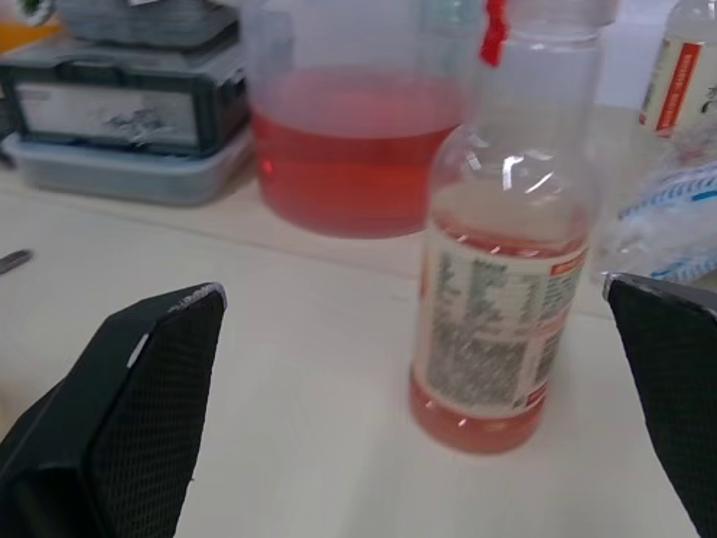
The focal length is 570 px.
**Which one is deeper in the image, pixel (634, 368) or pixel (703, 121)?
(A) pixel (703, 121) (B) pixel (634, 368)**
(A) pixel (703, 121)

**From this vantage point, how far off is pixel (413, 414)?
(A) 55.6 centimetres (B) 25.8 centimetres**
(B) 25.8 centimetres

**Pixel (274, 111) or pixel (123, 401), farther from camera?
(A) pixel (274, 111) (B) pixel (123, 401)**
(A) pixel (274, 111)

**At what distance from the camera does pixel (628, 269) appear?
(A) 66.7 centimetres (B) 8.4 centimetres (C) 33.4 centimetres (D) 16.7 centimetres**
(C) 33.4 centimetres

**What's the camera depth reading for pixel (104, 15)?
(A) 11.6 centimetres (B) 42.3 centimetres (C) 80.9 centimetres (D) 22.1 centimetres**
(B) 42.3 centimetres

